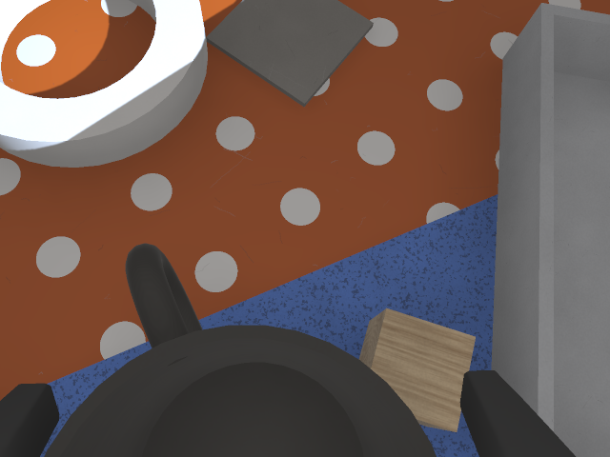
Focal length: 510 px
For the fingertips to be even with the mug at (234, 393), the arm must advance 5.4 cm.
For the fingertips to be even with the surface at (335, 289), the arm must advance 8.7 cm.
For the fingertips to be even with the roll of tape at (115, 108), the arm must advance 11.5 cm.
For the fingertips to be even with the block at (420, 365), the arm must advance 4.2 cm.
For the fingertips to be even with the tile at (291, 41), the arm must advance 16.8 cm.
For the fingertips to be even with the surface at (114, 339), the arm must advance 7.1 cm.
